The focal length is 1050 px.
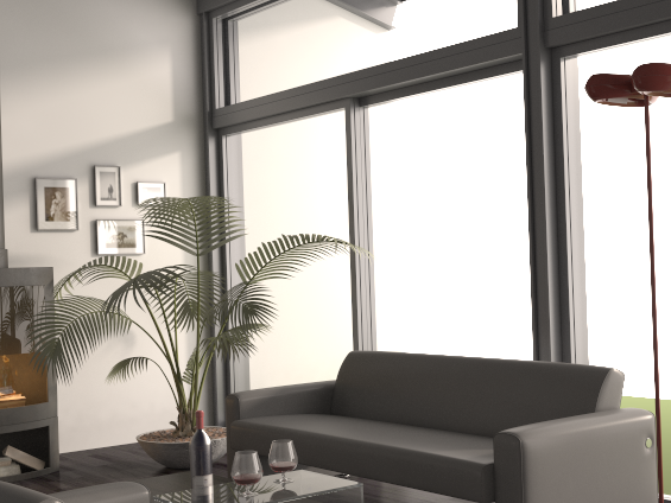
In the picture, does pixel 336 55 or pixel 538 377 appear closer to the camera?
pixel 538 377

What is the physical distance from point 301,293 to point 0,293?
2741mm

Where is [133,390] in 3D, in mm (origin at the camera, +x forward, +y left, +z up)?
(7358, 1409, -975)

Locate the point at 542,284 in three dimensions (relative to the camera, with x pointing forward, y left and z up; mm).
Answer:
(5191, -1022, -162)

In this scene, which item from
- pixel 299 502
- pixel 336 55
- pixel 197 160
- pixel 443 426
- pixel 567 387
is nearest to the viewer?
pixel 299 502

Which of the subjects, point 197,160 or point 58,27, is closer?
point 58,27

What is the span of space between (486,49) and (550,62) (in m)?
0.42

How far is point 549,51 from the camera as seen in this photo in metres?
5.19

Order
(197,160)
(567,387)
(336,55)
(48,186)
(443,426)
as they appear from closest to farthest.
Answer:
1. (567,387)
2. (443,426)
3. (48,186)
4. (197,160)
5. (336,55)

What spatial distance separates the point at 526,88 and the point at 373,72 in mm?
1259

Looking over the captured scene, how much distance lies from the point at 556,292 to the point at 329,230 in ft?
11.4

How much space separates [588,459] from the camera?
13.3 ft

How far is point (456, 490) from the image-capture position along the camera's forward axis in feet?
13.2

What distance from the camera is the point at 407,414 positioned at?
17.2 feet

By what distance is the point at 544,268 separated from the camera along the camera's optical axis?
17.0 ft

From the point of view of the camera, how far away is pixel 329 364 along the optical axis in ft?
27.5

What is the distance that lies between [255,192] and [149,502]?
16.4 feet

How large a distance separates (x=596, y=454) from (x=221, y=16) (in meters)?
4.68

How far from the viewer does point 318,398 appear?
5710mm

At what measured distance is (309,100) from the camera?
6.74 m

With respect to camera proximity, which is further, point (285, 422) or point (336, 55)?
point (336, 55)

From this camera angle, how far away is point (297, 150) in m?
8.28

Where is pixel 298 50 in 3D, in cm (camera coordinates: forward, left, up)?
(831, 29, 159)
